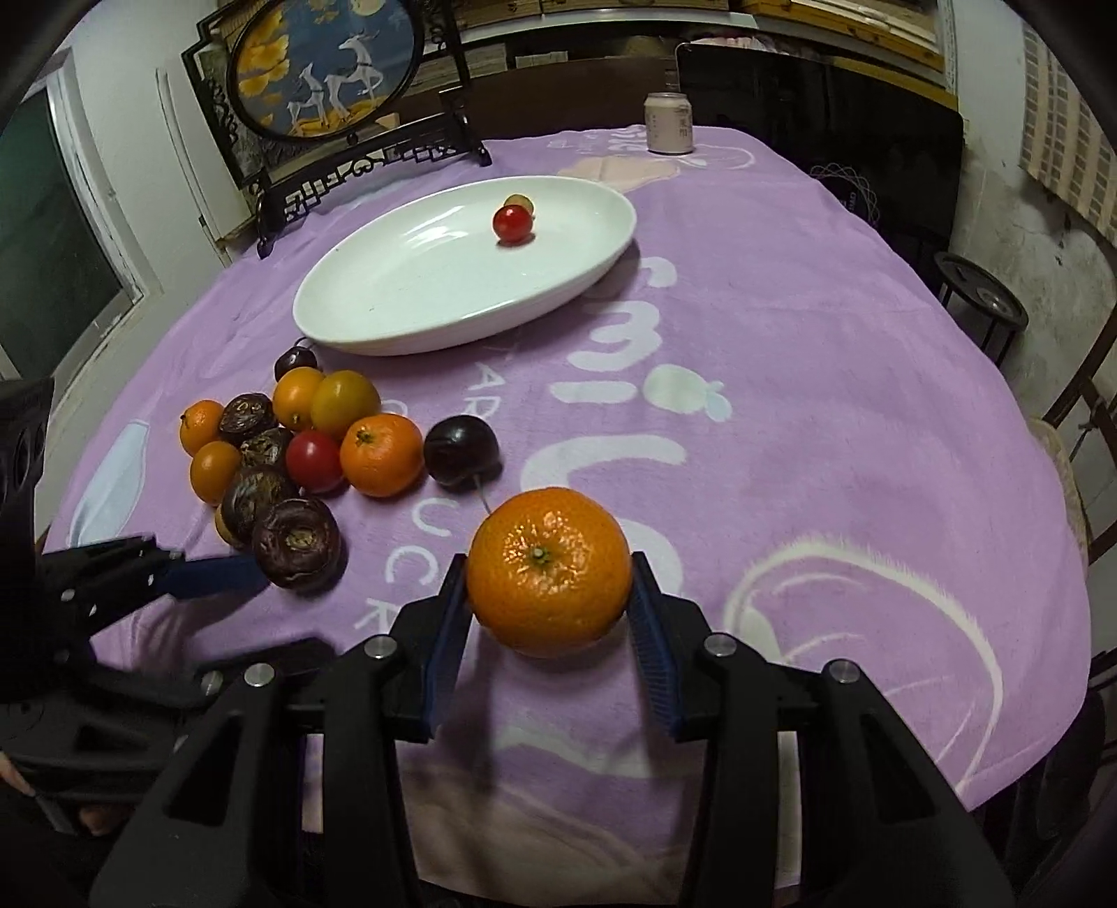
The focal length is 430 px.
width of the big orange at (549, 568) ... 4.3 centimetres
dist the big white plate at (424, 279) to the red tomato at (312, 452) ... 18.1 centimetres
